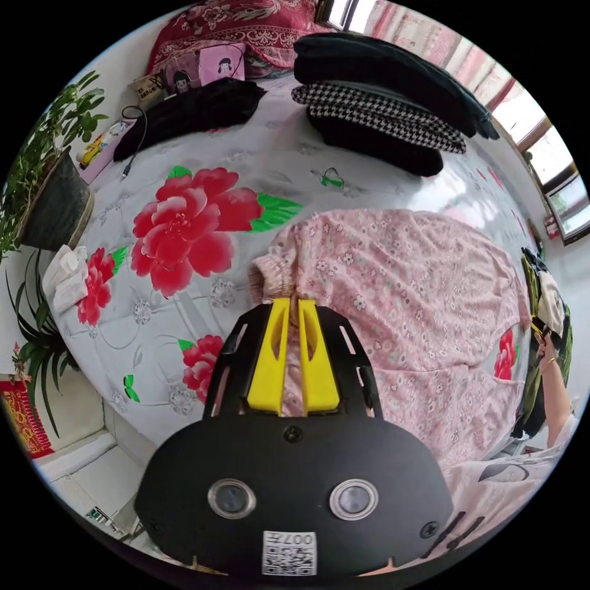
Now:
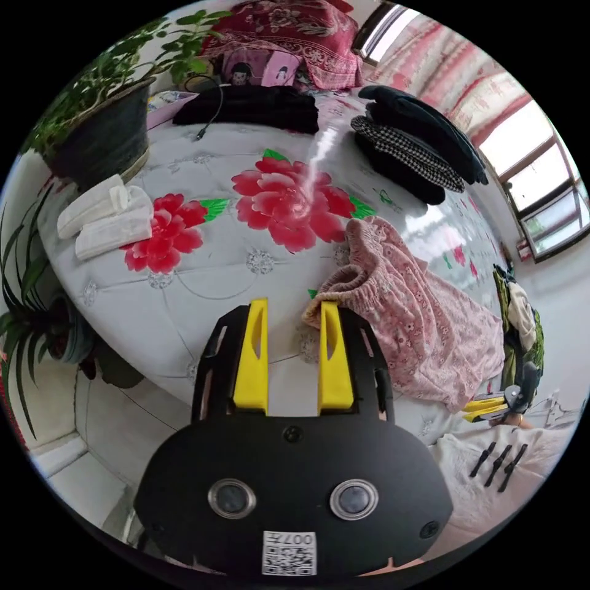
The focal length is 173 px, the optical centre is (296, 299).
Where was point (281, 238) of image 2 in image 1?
[159, 281]
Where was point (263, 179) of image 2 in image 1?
[157, 211]
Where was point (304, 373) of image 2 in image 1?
[177, 419]
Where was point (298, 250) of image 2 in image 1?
[172, 293]
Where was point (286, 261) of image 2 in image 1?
[160, 308]
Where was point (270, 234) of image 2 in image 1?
[151, 279]
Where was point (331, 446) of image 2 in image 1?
on the gripper
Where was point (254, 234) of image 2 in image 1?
[140, 282]
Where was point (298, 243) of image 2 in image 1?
[173, 284]
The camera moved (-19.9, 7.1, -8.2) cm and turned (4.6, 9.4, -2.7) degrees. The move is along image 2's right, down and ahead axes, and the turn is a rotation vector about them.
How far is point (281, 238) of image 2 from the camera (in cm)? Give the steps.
In image 1: (159, 281)
Lens distortion: too large to triangulate
Depth by eye ≈ 24.6 cm
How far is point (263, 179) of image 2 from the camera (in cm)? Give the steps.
In image 1: (157, 211)
Lens distortion: too large to triangulate
Depth by eye ≈ 26.4 cm
